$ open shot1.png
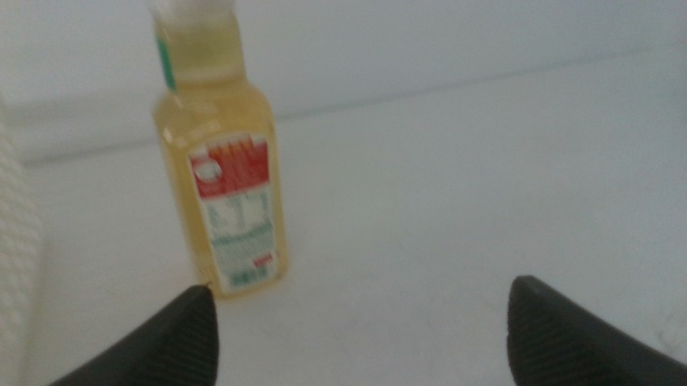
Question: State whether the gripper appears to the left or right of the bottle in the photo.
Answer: right

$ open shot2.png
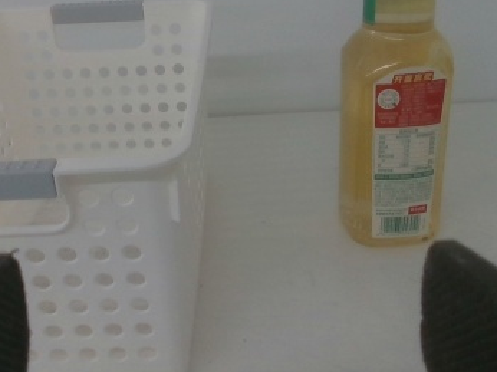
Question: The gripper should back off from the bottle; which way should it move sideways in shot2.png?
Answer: left

